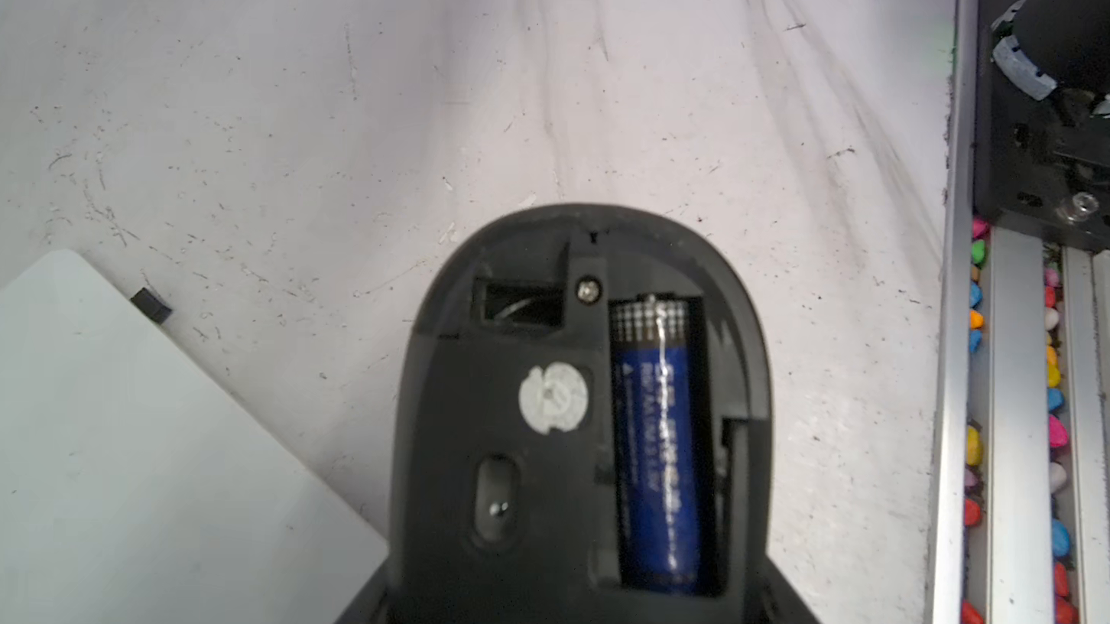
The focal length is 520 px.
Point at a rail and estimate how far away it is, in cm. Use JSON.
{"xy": [1010, 475], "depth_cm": 19.4}
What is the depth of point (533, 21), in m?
0.29
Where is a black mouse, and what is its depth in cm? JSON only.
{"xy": [574, 444], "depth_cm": 7.6}
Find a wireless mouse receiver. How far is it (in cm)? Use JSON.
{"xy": [150, 307], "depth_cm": 21.2}
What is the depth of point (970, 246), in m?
0.23
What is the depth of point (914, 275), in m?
0.22
